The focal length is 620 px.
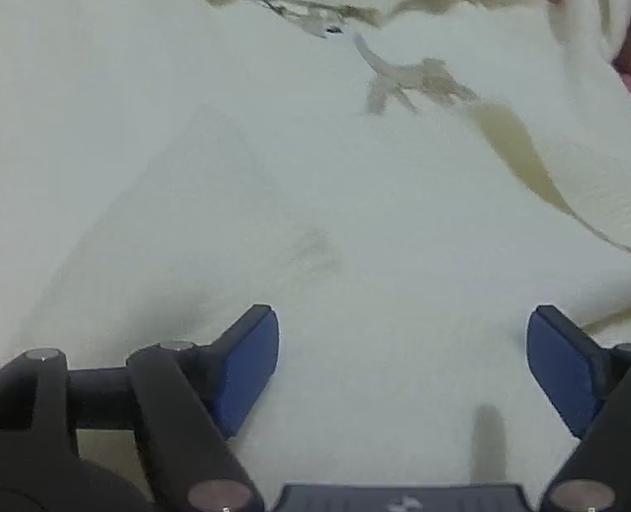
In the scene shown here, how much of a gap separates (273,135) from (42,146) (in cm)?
10.5

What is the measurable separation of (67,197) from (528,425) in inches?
7.20

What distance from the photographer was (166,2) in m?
0.331

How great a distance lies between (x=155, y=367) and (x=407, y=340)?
123mm

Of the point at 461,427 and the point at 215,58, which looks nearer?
the point at 461,427

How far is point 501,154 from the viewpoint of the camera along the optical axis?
12.43 inches

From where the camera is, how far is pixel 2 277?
184 mm

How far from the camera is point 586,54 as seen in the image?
43.4 centimetres

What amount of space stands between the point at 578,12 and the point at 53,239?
46.8 centimetres

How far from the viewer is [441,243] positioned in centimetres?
25.0

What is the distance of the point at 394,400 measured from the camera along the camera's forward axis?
0.193 meters

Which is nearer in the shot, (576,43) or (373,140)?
(373,140)

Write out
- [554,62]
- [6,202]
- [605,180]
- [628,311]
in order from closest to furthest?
[6,202]
[628,311]
[605,180]
[554,62]

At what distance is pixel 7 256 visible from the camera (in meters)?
0.190

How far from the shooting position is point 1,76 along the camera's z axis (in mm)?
247

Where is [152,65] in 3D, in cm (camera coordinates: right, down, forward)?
(-8.3, -9.2, 28.7)

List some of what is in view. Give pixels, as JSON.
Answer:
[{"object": "cream sweater", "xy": [250, 171]}]

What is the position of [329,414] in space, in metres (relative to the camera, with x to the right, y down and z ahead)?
(0.003, 0.049, 0.184)
